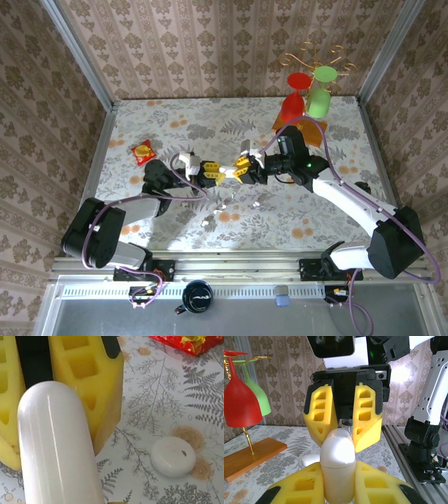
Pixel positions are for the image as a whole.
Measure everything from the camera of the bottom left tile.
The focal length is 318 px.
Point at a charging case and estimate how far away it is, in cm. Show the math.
Pixel: (58, 488)
Opposite edges: (24, 487), (98, 477)
Span in the image = sqrt((98 - 24)^2 + (487 - 477)^2) = 75 px
True span: about 2.0 cm
Distance from the camera = focal length * true span / span in the image = 318 * 2.0 / 75 = 8.5 cm
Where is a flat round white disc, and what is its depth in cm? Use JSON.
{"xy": [173, 456], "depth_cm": 35.0}
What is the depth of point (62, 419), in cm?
9.1
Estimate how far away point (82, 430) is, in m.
0.091
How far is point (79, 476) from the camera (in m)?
0.083
